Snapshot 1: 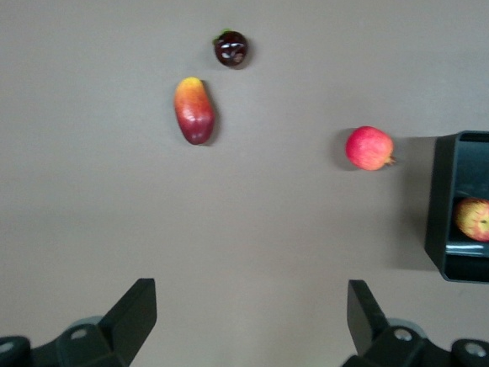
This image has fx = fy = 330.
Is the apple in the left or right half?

Right

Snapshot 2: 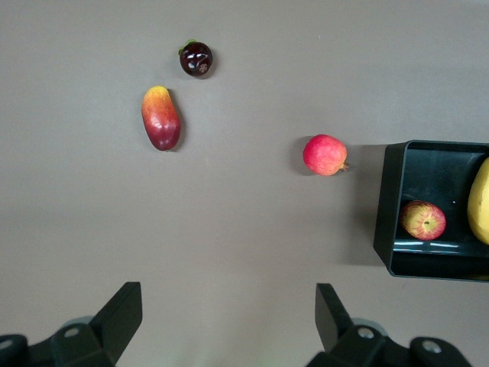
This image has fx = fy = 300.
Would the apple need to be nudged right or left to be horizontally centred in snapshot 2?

Left

